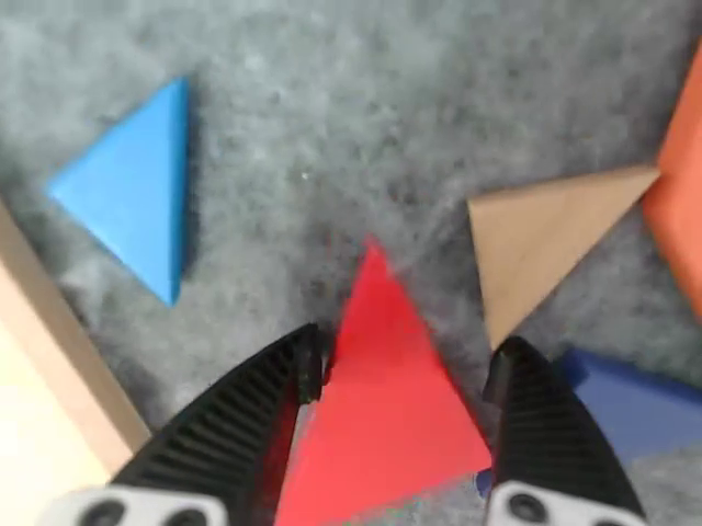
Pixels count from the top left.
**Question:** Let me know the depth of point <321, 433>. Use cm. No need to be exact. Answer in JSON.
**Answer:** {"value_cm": 13}

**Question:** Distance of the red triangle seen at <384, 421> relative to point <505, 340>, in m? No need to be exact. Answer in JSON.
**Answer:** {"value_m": 0.04}

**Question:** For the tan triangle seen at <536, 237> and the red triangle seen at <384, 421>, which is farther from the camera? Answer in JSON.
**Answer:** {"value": "red triangle"}

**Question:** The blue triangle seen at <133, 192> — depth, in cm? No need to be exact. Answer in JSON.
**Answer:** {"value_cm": 10}

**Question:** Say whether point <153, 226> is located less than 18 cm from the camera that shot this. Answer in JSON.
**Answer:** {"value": true}

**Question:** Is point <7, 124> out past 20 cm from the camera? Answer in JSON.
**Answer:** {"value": false}

